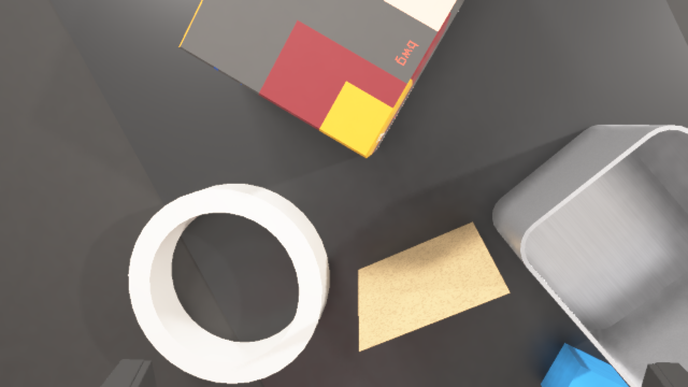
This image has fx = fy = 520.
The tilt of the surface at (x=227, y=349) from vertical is 0°.
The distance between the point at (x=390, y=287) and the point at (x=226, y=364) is 0.09 m.
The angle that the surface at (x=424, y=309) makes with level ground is 76°.
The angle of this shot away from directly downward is 11°.
